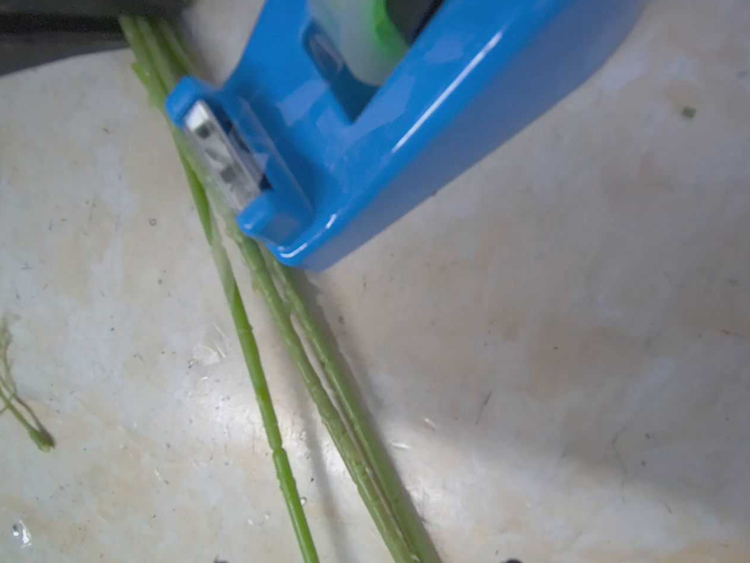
> Using screen coordinates where y increases downward, is the dy needed to move a cursor from the blue dispenser near [392, 152] to the pale roll near [347, 22] positive or negative?
negative
> If the robot must leave behind whichever item appears nearer the top of the photo, which of the pale roll near [347, 22] or the blue dispenser near [392, 152] does it take?
the blue dispenser
